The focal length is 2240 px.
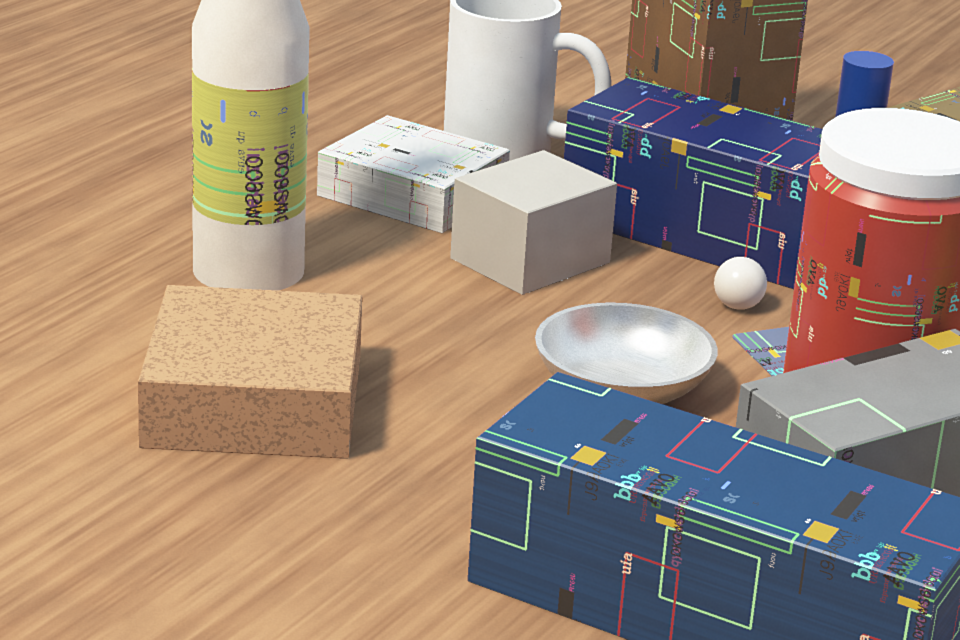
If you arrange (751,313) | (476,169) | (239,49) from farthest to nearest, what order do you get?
(476,169) > (751,313) > (239,49)

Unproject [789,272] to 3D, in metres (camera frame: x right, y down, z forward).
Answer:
(0.169, -0.026, 1.222)

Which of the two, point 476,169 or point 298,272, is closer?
point 298,272

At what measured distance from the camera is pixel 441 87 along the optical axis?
1.473m

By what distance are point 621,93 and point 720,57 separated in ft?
0.201

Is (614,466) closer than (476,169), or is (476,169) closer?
(614,466)

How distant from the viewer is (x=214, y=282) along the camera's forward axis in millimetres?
1185

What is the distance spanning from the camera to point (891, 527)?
2.856 feet

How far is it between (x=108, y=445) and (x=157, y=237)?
23.1cm

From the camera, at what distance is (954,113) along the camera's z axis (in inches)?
51.14

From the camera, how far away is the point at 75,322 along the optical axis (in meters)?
1.143

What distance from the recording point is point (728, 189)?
122.5 cm

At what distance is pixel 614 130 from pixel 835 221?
0.841 ft

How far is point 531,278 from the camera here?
1.200 metres

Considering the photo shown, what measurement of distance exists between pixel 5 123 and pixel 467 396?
0.431m

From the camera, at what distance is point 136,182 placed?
1.307 metres

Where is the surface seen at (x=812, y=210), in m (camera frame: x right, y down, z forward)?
(0.154, -0.051, 1.034)
